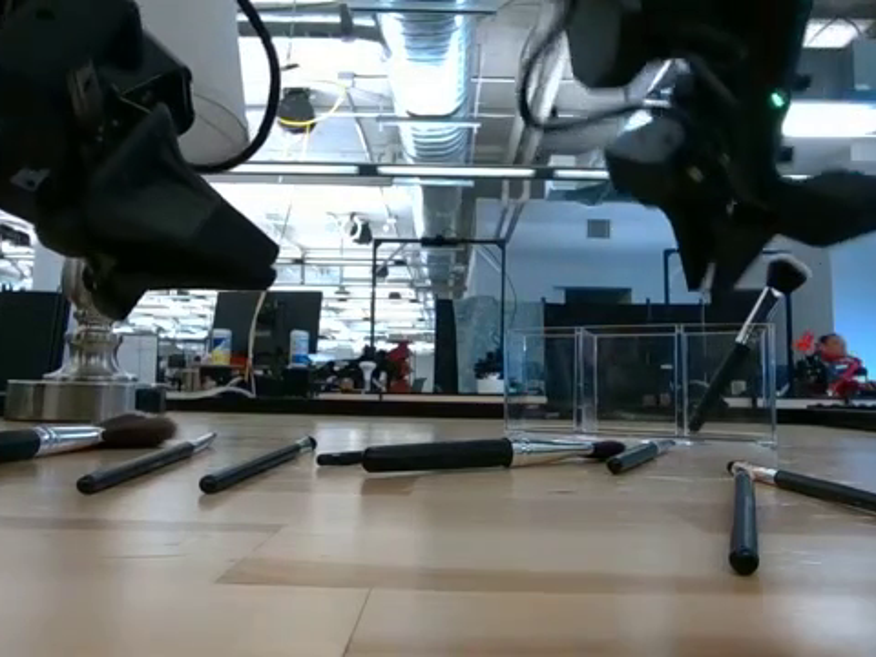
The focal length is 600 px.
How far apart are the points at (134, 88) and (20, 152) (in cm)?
9.1
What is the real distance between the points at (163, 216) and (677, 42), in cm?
26.4
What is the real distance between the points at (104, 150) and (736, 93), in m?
0.311
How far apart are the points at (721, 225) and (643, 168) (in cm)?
7.0
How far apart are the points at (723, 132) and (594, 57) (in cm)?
7.6
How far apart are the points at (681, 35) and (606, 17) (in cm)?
4.2
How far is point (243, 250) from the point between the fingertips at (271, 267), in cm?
2.2
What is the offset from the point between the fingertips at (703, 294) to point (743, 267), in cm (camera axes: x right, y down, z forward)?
1.5, -1.7, -2.7
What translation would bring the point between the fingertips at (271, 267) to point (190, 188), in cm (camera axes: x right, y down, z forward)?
-2.9, -3.3, -2.4
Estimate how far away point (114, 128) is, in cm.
24.4
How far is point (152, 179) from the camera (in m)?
0.263
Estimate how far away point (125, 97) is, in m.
0.284
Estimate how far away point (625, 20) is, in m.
0.288
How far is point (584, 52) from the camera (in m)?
0.318
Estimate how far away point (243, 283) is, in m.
0.293
